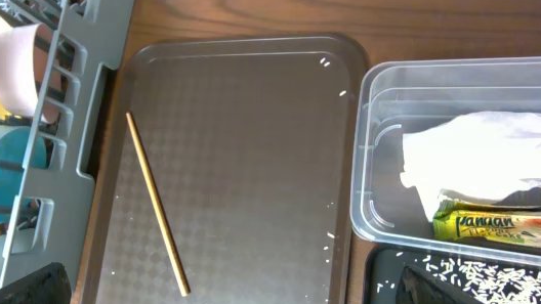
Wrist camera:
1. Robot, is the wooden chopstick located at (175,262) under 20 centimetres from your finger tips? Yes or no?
no
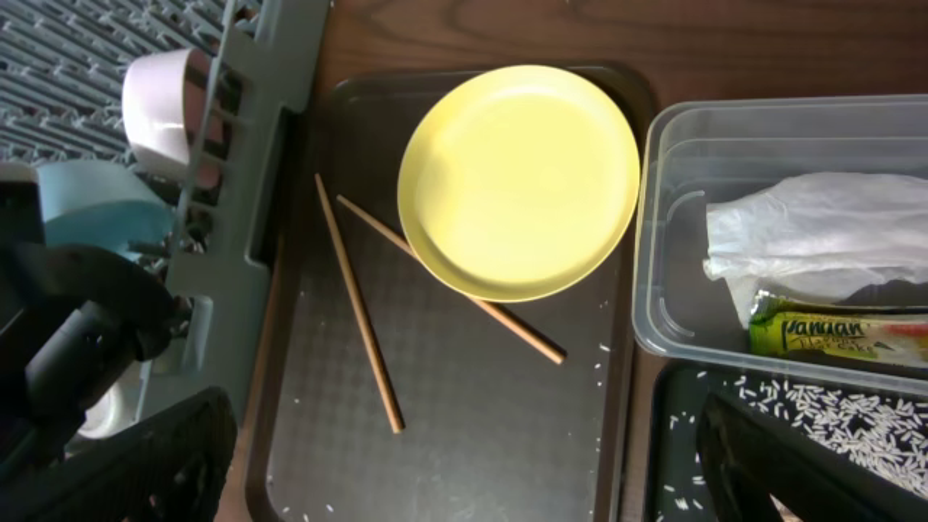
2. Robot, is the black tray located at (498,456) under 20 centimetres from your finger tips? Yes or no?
no
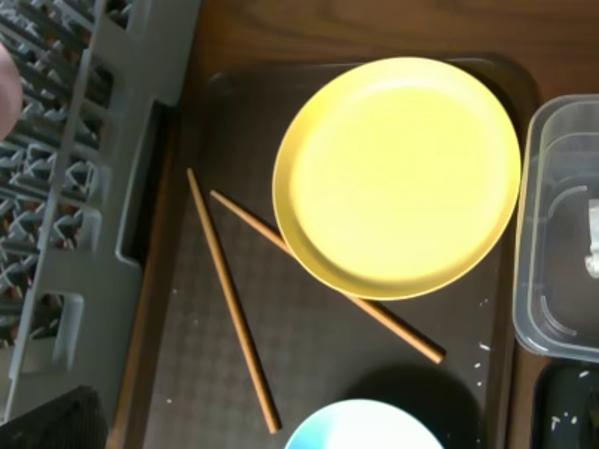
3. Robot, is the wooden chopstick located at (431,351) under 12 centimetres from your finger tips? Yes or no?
no
